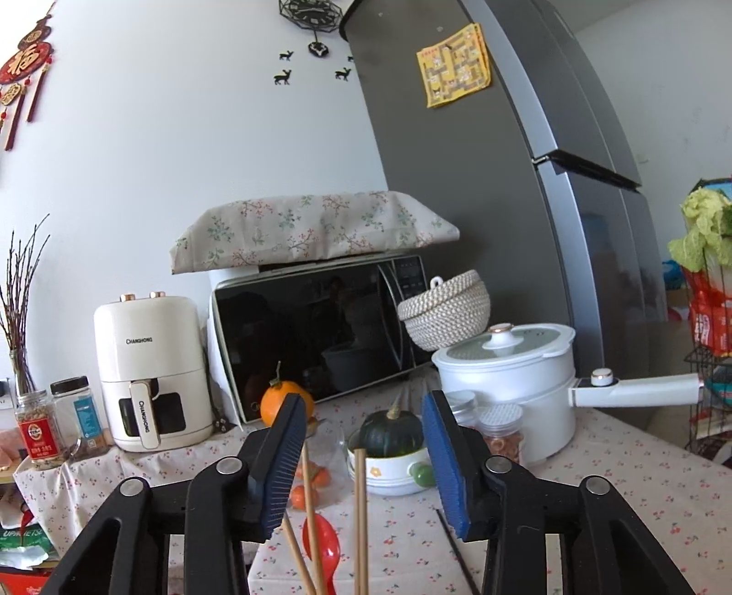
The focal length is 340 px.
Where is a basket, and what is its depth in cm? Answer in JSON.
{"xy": [451, 312], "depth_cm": 54.9}
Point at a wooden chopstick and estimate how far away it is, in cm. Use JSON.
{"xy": [316, 554], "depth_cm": 17.7}
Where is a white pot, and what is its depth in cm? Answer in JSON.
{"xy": [524, 366], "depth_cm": 40.3}
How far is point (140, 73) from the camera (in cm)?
72.5
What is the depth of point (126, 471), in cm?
45.0
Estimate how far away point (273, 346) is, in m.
0.584
